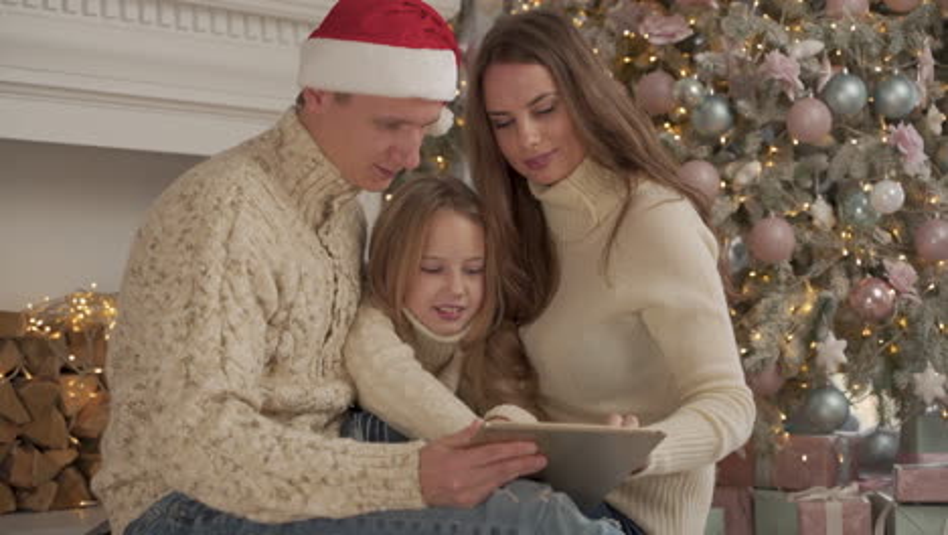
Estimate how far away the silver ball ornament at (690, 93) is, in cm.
335.9
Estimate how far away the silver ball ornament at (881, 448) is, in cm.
374.2
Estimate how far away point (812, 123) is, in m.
3.32
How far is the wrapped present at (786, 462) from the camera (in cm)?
347.5
